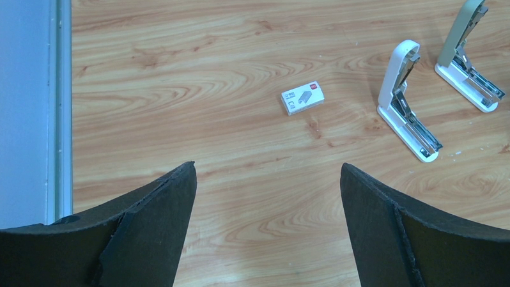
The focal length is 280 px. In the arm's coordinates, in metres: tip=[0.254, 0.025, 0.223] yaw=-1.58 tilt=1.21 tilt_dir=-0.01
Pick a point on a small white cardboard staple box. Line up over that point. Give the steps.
Small white cardboard staple box: at (301, 98)
Spot straight below the gripper: (263, 202)
Gap right in the image ~ 0.050 m
Gap up in the image ~ 0.139 m
Image right, in the arm's axes = (cos(yaw), sin(yaw)) = (cos(-1.58), sin(-1.58)) = (-0.009, -1.000)
Image up, in the arm's axes = (-sin(yaw), cos(yaw)) = (1.000, -0.009)
Move = gap right * image right + gap up * image up = 0.050 * (-0.009, -1.000) + 0.139 * (1.000, -0.009) = (0.139, -0.051) m
Target = tip + move = (0.254, 0.025) + (0.139, -0.051) = (0.393, -0.026) m
Length of the move = sqrt(0.139**2 + (-0.051)**2) = 0.148 m
Lined up already (within 0.02 m)? 0.148 >= 0.02, so no
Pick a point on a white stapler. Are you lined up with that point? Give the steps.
White stapler: at (395, 112)
Spot straight below the gripper: (263, 202)
Gap right in the image ~ 0.177 m
Gap up in the image ~ 0.120 m
Image right, in the arm's axes = (cos(yaw), sin(yaw)) = (cos(-1.58), sin(-1.58)) = (-0.009, -1.000)
Image up, in the arm's axes = (-sin(yaw), cos(yaw)) = (1.000, -0.009)
Move = gap right * image right + gap up * image up = 0.177 * (-0.009, -1.000) + 0.120 * (1.000, -0.009) = (0.118, -0.178) m
Target = tip + move = (0.254, 0.025) + (0.118, -0.178) = (0.372, -0.153) m
Length of the move = sqrt(0.118**2 + (-0.178)**2) = 0.214 m
Lined up (within 0.02 m)? 0.214 >= 0.02, so no
